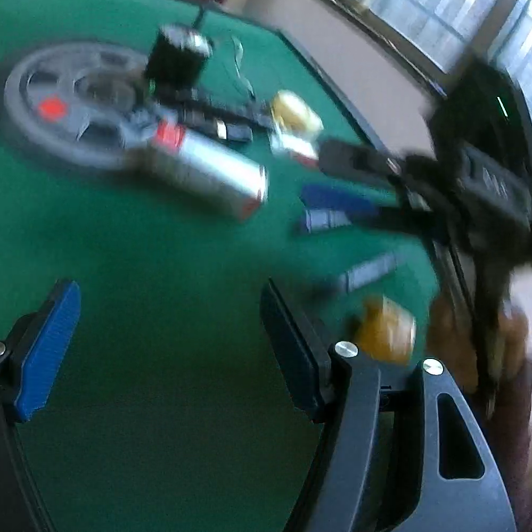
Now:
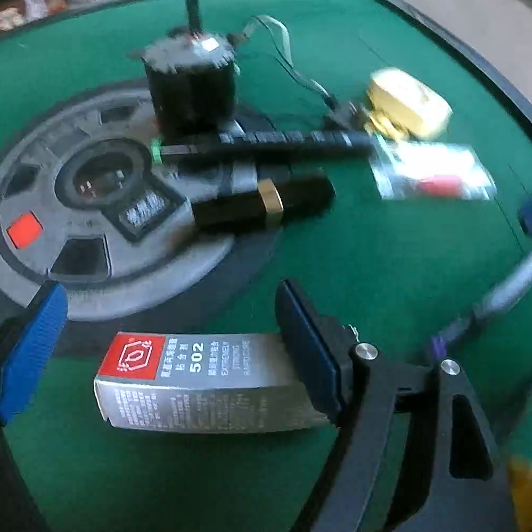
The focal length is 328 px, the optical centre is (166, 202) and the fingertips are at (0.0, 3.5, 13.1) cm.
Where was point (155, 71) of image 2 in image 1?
[169, 43]
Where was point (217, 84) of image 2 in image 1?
[197, 64]
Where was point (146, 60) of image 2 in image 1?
[164, 35]
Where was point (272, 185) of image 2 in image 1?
[224, 127]
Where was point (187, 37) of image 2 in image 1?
[187, 31]
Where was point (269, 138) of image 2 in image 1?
[217, 103]
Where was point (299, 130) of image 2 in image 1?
[229, 106]
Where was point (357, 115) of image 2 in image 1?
[265, 108]
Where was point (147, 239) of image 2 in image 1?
[144, 132]
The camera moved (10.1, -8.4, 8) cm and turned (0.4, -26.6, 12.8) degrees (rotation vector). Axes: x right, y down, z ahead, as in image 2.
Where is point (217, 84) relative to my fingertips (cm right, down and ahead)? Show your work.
In image 1: (197, 64)
Lens distortion: small
Without the rotation = (197, 64) rotated by (-0.4, 26.6, -12.8) degrees = (330, 24)
Parallax in x = 330 − 217 = 113 px
Pixels from centre = 330 − 166 = 164 px
Depth = (focal length × move right − pixels from centre × move ahead) / parallax = (328 × 10.1 − 164 × 8) / 113 = (3312.8 − 1312) / 113 = 2000.8 / 113 = 17.7 cm
Right of the camera ≈ 2.9 cm
Down from the camera ≈ -6.7 cm
Offset = (right, down, depth) − fingertips = (2.9, -6.7, 17.7) − (0.0, 3.5, 13.1) = (2.9, -10.2, 4.6) cm
Between the fingers? no
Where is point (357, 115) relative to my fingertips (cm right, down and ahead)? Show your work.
In image 1: (265, 108)
Lens distortion: too large to triangulate
Estimated depth ≈ 18.6 cm
Right of the camera ≈ 12.7 cm
Down from the camera ≈ -5.8 cm
Offset = (right, down, depth) − fingertips = (12.7, -5.8, 18.6) − (0.0, 3.5, 13.1) = (12.7, -9.3, 5.5) cm
Between the fingers? no
